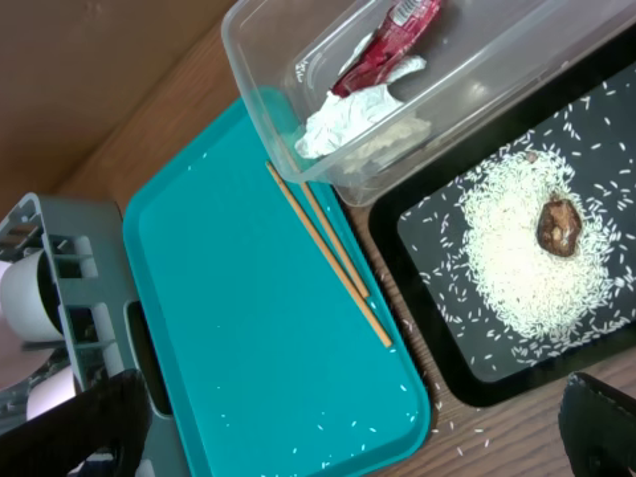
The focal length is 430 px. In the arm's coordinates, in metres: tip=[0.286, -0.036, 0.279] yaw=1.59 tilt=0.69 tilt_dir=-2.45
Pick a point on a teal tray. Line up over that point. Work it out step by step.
Teal tray: at (298, 399)
Spot straight below the gripper: (513, 309)
Offset right in the image ≈ -0.208 m
Offset up in the image ≈ -0.099 m
Image right, in the arm's axes = (cos(yaw), sin(yaw)) = (cos(1.59), sin(1.59)) = (-0.019, 1.000)
Image up, in the arm's axes = (-sin(yaw), cos(yaw)) = (-1.000, -0.019)
Move = offset right × image right + offset up × image up = -0.208 × (-0.019, 1.000) + (-0.099) × (-1.000, -0.019) = (0.103, -0.206) m
Target = tip + move = (0.286, -0.036) + (0.103, -0.206) = (0.389, -0.242) m
Distance to move = √(0.103² + (-0.206)²) = 0.230 m
Already lined up (within 0.02 m)? 0.230 ≥ 0.02, so no
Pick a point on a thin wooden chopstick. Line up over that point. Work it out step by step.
Thin wooden chopstick: at (384, 338)
Spot straight below the gripper: (513, 309)
Offset right in the image ≈ -0.112 m
Offset up in the image ≈ -0.030 m
Image right, in the arm's axes = (cos(yaw), sin(yaw)) = (cos(1.59), sin(1.59)) = (-0.019, 1.000)
Image up, in the arm's axes = (-sin(yaw), cos(yaw)) = (-1.000, -0.019)
Move = offset right × image right + offset up × image up = -0.112 × (-0.019, 1.000) + (-0.030) × (-1.000, -0.019) = (0.032, -0.111) m
Target = tip + move = (0.286, -0.036) + (0.032, -0.111) = (0.318, -0.147) m
Distance to move = √(0.032² + (-0.111)²) = 0.116 m
Already lined up (within 0.02 m)? 0.116 ≥ 0.02, so no
